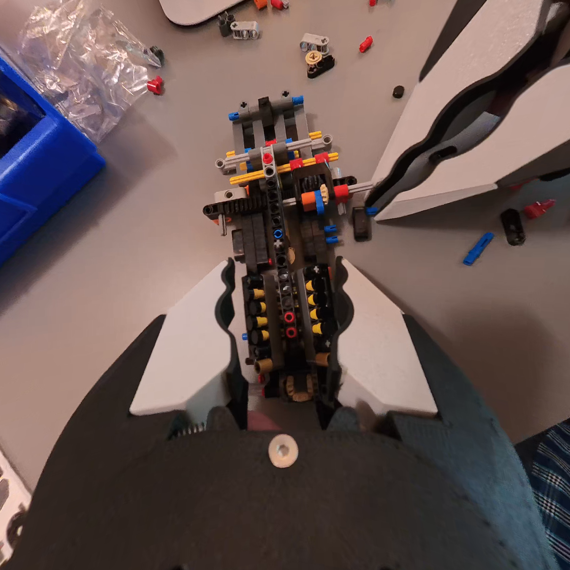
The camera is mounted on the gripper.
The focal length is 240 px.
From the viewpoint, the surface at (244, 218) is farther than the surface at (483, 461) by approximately 4.3 inches.
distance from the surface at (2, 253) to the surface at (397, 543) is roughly 11.4 inches
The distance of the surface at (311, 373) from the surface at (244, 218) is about 4.2 inches.
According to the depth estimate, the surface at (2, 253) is 7.4 inches from the camera.
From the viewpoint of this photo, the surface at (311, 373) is 5.3 inches away.
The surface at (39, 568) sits 1.4 inches from the camera.
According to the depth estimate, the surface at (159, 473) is 1.8 inches from the camera.
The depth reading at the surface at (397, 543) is 1.5 inches.
